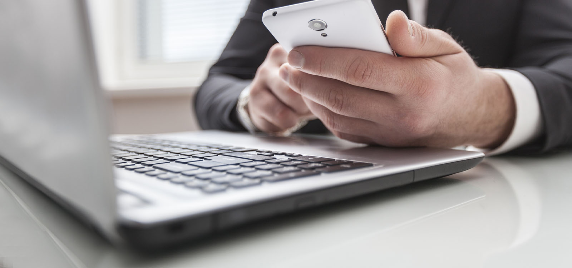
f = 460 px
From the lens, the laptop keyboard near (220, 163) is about 38.8cm away.
